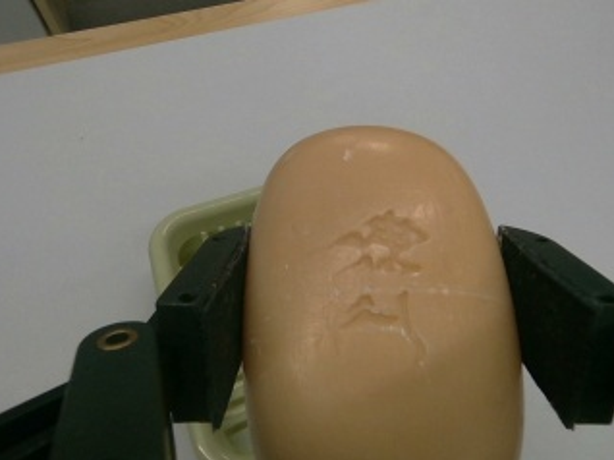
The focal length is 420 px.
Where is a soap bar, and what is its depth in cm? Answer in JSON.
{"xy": [383, 354], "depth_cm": 7.2}
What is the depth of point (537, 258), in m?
0.08
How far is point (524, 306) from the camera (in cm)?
8.5
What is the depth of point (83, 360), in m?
0.06
